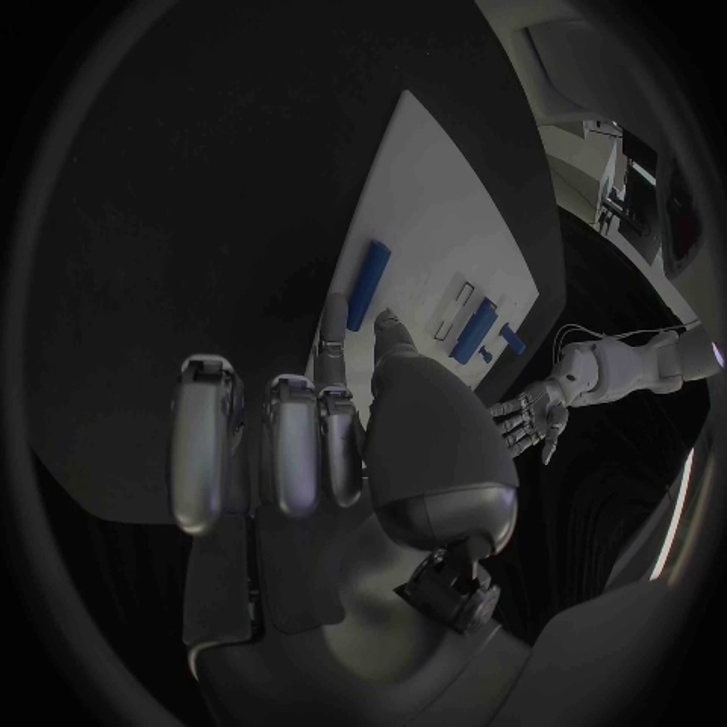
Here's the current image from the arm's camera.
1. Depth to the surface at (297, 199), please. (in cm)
Close to 10.6 centimetres.
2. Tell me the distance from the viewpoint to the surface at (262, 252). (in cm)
Looks like 11.5 centimetres.
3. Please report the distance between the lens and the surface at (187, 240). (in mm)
About 89 millimetres.
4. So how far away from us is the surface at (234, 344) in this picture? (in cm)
It's roughly 14.3 centimetres from the lens.
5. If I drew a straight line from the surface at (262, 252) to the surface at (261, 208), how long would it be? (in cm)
Around 2.3 centimetres.
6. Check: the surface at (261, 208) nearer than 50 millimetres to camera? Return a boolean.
False
